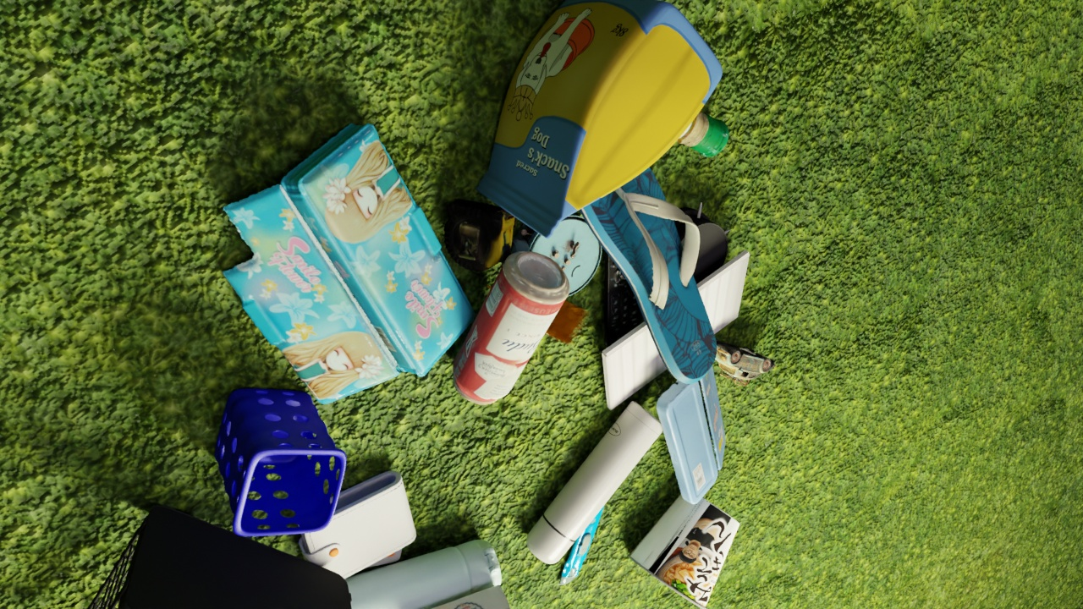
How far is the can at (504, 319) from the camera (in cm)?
76.2
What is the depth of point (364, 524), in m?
0.81
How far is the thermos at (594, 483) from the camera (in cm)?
96.2
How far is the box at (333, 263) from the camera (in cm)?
69.3
